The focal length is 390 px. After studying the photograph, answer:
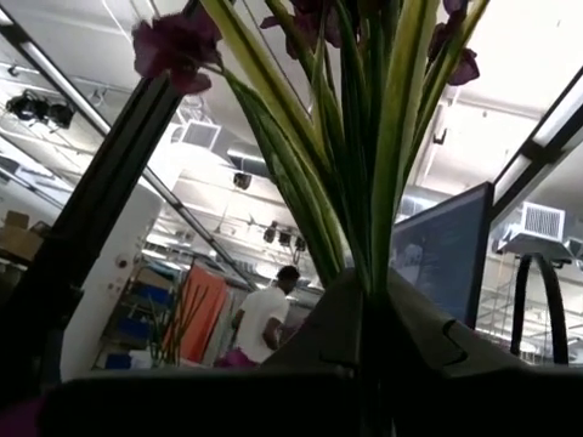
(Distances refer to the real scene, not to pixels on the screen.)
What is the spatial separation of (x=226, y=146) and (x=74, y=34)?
4.744ft

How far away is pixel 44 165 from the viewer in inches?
211.89

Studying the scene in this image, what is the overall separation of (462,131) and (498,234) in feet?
3.634

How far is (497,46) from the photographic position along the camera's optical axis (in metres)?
2.139

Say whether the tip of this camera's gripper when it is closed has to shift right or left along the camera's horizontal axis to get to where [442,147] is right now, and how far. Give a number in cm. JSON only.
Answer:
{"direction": "right", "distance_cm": 119.8}

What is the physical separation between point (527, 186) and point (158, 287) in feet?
11.614

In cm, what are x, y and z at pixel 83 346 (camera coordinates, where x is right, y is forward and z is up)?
(-179.4, 355.6, -111.3)

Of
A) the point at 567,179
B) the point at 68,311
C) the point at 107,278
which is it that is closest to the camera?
the point at 68,311

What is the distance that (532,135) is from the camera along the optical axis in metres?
1.767

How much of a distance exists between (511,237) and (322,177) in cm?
366.0

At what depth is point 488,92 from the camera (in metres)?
2.435

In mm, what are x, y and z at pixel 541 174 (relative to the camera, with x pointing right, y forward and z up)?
(1251, 1841, 223)

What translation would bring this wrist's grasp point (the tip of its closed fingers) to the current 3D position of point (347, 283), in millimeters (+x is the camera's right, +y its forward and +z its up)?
(-8, -16, 4)

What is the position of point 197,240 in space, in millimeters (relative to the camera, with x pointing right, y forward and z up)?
(-1141, 4949, -278)

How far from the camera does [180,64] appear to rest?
0.414ft

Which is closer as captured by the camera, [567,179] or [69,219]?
[69,219]

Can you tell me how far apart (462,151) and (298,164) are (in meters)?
3.250

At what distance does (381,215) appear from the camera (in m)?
0.092

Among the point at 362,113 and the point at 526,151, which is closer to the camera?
the point at 362,113

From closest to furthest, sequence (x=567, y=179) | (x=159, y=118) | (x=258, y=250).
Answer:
1. (x=159, y=118)
2. (x=567, y=179)
3. (x=258, y=250)

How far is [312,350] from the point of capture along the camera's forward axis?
0.062 m

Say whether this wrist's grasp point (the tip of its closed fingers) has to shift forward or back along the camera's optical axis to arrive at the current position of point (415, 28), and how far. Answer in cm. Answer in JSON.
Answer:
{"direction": "back", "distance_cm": 2.1}

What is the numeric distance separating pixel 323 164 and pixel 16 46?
2.967m

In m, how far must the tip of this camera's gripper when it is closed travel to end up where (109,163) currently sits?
0.333

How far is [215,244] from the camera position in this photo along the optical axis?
4936mm

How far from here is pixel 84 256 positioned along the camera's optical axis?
34.9 centimetres

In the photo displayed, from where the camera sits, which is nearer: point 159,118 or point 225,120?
point 159,118
